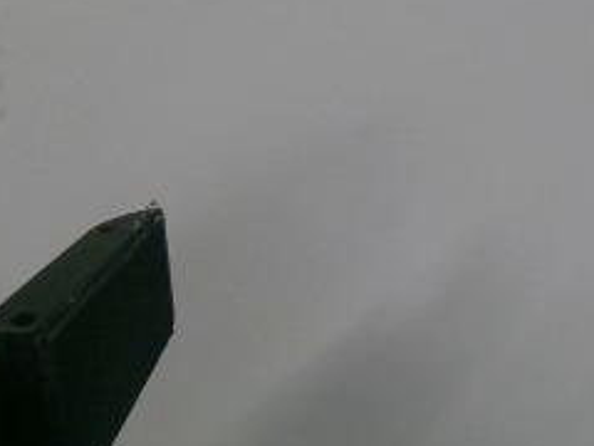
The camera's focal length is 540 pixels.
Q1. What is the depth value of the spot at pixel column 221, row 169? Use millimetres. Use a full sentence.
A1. The spot at pixel column 221, row 169 has a depth from the camera of 188 mm.

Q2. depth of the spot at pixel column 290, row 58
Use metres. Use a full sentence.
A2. The distance between the lens and the spot at pixel column 290, row 58 is 0.214 m.

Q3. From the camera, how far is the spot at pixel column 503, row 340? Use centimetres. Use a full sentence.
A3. Along the camera's viewing axis, the spot at pixel column 503, row 340 is 13.8 cm out.

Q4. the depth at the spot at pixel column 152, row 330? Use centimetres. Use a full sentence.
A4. The spot at pixel column 152, row 330 sits 9.2 cm from the camera.

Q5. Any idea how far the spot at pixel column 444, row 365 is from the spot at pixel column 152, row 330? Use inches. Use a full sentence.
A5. The spot at pixel column 444, row 365 and the spot at pixel column 152, row 330 are 3.1 in apart.

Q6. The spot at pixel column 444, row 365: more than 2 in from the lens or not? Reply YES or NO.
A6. YES

